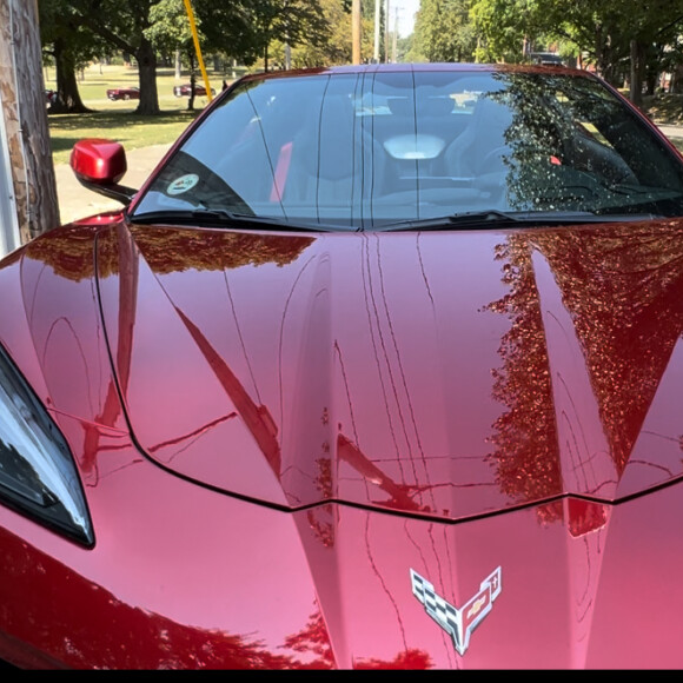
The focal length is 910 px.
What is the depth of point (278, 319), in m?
1.591
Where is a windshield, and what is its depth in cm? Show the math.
Position in the image: (423, 153)
Edges: (163, 167), (669, 153)
Span in the image = √((669 - 163)² + (167 - 153)²) = 506 px
Physical span ≈ 131.8 cm
Distance = focal length · physical span / span in the image = 910 · 131.8 / 506 = 237.0 cm
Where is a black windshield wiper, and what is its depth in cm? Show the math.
Position in the image: (509, 218)
Edges: (376, 229), (656, 216)
Span in the image = √((656 - 376)² + (229 - 216)²) = 280 px
Physical span ≈ 64.3 cm
Distance = focal length · physical span / span in the image = 910 · 64.3 / 280 = 209.0 cm
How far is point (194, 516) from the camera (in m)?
1.238
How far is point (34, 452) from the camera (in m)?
1.350
